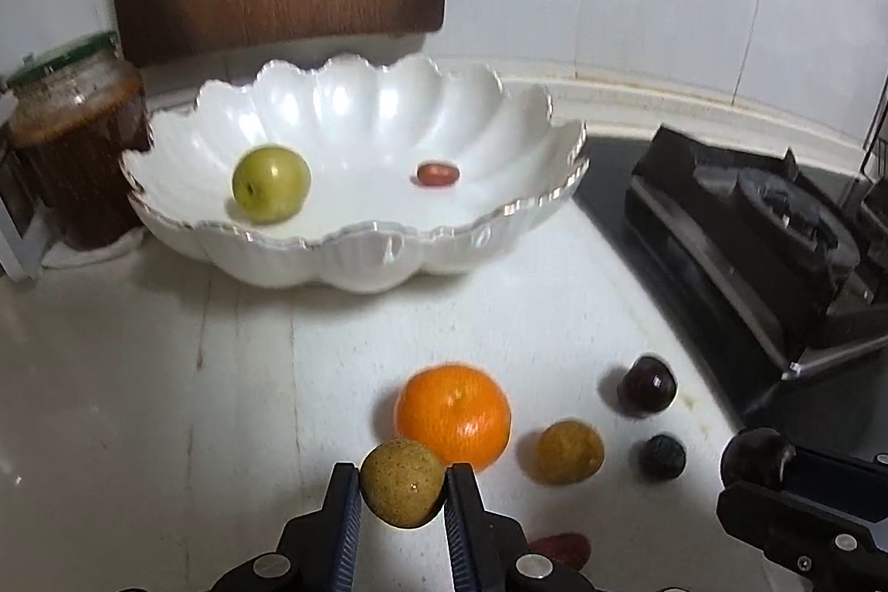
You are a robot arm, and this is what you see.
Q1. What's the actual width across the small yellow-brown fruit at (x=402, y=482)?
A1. 2.1 centimeters

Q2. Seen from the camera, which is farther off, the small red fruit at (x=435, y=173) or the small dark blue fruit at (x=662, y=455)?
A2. the small red fruit

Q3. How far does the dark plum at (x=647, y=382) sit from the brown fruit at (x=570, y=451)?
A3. 5.7 centimeters

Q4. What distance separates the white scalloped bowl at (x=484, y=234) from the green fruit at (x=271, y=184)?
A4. 13.4 centimeters

